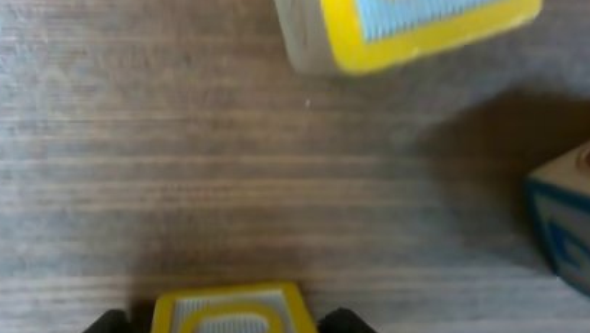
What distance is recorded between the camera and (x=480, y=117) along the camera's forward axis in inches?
4.08

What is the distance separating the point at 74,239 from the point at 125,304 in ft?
0.059

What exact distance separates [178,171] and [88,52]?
2.9cm

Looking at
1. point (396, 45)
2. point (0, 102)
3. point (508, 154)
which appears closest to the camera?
point (396, 45)

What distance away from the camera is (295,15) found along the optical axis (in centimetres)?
7.6

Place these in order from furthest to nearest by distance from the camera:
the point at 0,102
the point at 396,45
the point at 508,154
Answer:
the point at 508,154, the point at 0,102, the point at 396,45

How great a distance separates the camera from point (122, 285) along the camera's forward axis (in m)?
0.097

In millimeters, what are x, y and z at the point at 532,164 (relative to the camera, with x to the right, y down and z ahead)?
(51, 0, 108)

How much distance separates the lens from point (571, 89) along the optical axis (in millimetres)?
106

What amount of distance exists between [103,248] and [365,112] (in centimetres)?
6.1

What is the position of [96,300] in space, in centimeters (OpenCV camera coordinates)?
(-4.3, 2.9, 9.6)

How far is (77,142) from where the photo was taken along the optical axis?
8.9 cm

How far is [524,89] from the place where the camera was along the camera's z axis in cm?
10.4

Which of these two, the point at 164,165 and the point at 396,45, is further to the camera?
the point at 164,165

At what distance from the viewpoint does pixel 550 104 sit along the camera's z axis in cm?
10.6

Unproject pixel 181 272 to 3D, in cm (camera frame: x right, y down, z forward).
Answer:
(-2.5, 2.3, 9.9)

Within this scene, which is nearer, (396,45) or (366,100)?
(396,45)

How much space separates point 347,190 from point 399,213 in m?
0.013

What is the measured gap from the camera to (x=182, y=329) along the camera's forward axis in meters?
0.084

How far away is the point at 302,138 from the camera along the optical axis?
9.7 cm

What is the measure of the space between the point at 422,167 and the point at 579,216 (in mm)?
29

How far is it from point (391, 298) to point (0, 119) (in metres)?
0.091
